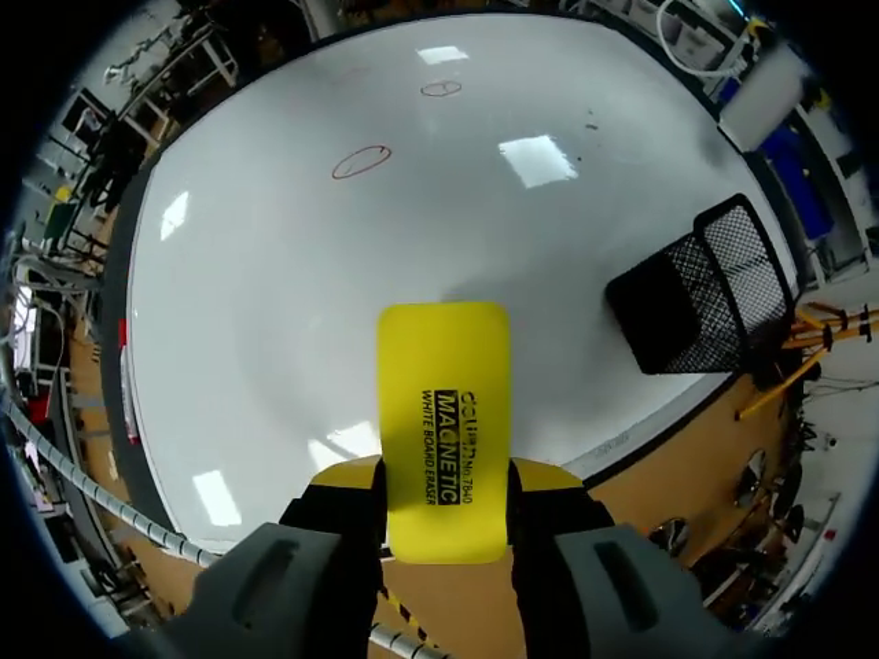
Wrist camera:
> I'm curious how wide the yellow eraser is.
About 4.4 centimetres across.
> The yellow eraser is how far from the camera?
Roughly 9.5 centimetres from the viewpoint.
